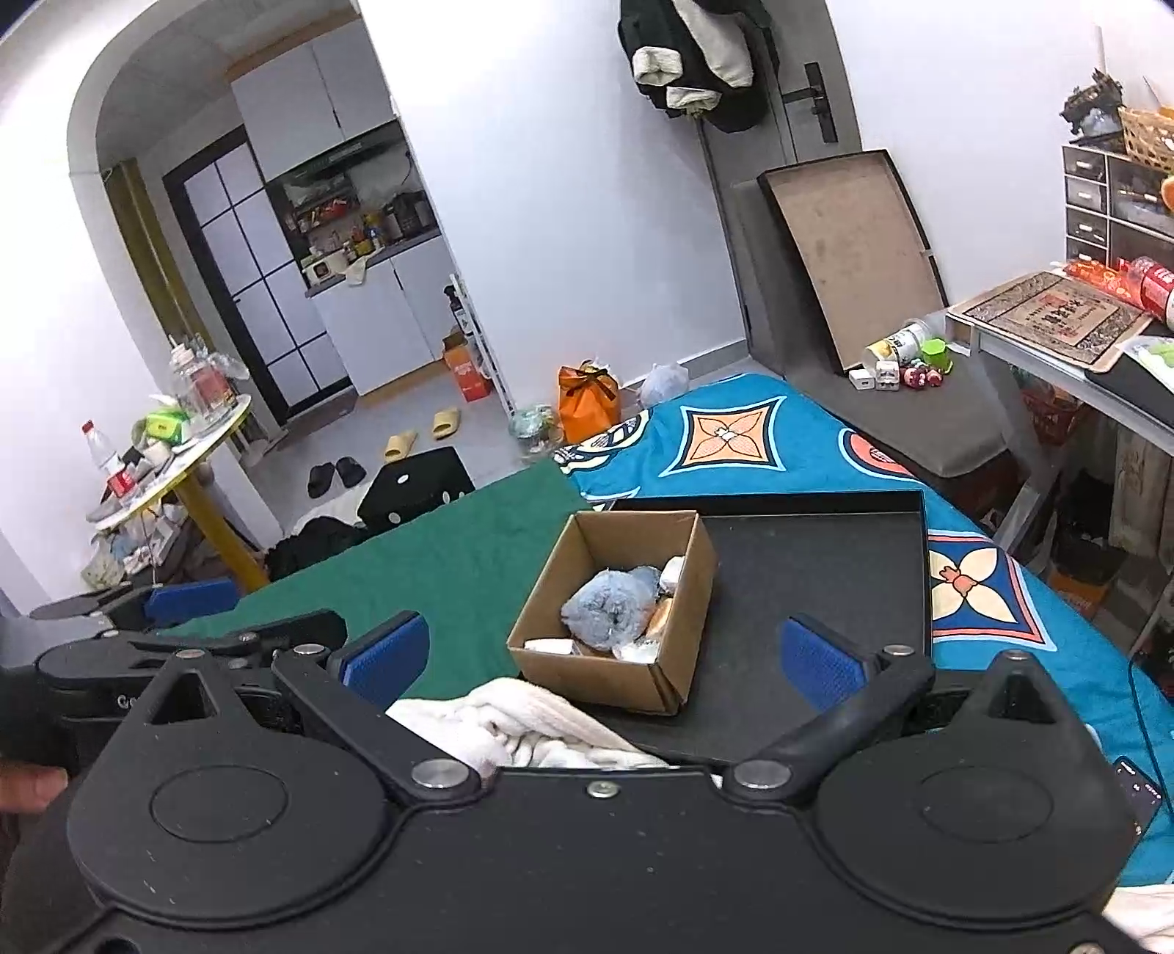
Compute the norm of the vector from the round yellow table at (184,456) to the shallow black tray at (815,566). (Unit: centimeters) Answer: Approx. 126.4 cm.
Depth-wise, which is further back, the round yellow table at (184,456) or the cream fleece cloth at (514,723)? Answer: The round yellow table.
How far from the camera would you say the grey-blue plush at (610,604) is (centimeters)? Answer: Approx. 53.5 cm.
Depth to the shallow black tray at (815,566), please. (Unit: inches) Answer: Approx. 22.6 in.
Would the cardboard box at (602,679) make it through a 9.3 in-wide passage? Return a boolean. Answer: True
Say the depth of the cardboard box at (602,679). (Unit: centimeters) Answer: Approx. 46.3 cm.
